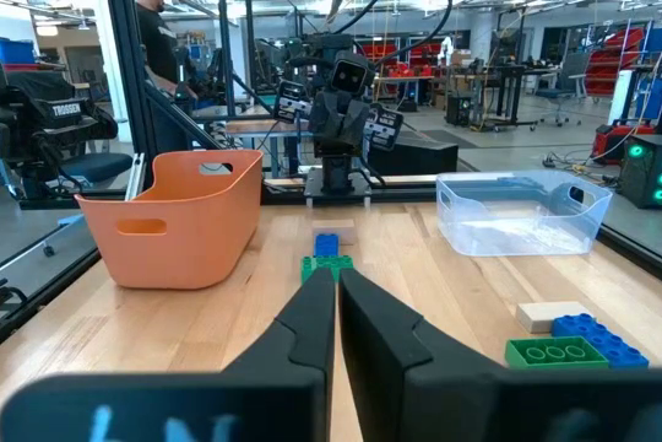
Q1. Once the photo is flipped top to bottom, which side of the frame holds the blue block at pixel (x=571, y=325), left or right?
A1. Right.

Q2. To crop the green block at pixel (x=544, y=354) out of this picture while leaving the cutout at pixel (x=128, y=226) in, which edge, left or right, should the crop come from?
A2. Right.

Q3. If x-coordinates increased from the right edge toward the left edge, would the blue block at pixel (x=571, y=325) have a lower x-coordinate than the cutout?
A3. Yes.

Q4. Viewed upside down, would the green block at pixel (x=544, y=354) look higher in the photo than the cutout?
A4. Yes.

